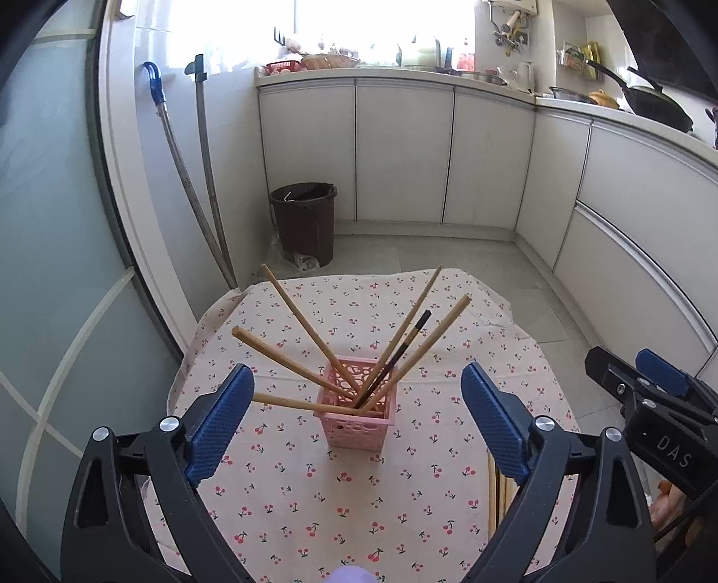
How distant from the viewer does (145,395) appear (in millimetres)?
309

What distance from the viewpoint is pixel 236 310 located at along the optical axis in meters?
0.521

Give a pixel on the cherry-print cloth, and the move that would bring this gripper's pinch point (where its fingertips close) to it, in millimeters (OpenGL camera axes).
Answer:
(314, 502), offset (-51, -207, -117)

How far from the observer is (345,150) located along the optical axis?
1.049 metres

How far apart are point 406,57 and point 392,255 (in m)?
1.150

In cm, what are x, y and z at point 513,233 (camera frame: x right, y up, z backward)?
(80.3, 30.7, -126.3)

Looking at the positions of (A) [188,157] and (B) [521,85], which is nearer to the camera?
(A) [188,157]

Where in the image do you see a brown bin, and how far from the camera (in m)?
(305, 220), 0.956 m

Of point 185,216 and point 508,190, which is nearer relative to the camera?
point 185,216

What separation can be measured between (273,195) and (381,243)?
53.2 centimetres

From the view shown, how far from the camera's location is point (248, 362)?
1.367 feet

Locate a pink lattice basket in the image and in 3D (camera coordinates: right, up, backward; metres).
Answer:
(357, 419), at (-0.002, -0.119, -0.241)

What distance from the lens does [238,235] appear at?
89.8 cm

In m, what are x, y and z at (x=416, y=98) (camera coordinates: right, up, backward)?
(0.232, 0.781, -0.899)

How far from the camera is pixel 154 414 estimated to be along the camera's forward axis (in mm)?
322

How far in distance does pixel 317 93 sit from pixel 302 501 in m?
1.231

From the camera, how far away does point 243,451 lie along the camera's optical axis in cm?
29.3

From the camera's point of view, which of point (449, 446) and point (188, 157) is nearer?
point (449, 446)

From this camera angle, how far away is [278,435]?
31.8 centimetres

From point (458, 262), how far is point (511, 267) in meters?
0.264
